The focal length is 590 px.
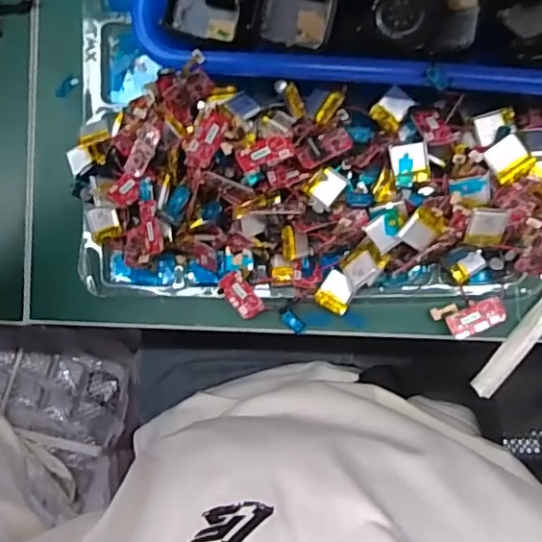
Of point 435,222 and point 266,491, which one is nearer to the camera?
point 266,491

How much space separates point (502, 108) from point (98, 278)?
243 millimetres

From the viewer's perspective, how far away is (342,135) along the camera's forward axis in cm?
31.9

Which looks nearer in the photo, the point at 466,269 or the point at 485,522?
the point at 485,522

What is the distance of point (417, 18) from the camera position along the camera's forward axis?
31.4cm

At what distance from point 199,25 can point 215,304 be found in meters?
0.158

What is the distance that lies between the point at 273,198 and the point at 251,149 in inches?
1.34

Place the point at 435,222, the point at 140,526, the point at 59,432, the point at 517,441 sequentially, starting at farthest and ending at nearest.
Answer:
the point at 59,432 → the point at 517,441 → the point at 435,222 → the point at 140,526

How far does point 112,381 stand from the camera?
89.1 centimetres

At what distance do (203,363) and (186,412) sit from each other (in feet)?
0.268

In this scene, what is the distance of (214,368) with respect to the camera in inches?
21.05

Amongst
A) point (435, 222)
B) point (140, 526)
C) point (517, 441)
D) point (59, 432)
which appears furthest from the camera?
point (59, 432)

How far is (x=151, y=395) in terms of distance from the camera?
0.545m

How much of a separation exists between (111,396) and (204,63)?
68.1cm

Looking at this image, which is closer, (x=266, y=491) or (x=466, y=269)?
(x=266, y=491)

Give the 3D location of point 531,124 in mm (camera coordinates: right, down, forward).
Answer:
(140, -78, 328)

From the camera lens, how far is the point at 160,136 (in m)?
0.337

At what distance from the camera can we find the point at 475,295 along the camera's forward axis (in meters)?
0.330

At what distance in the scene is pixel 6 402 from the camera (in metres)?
0.901

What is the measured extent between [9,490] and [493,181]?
27.3 cm

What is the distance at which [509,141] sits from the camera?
0.304m

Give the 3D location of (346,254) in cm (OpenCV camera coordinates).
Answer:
(4.2, -0.9, 33.5)

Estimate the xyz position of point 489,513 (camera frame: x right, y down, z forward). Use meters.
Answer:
(0.102, 0.114, 0.278)
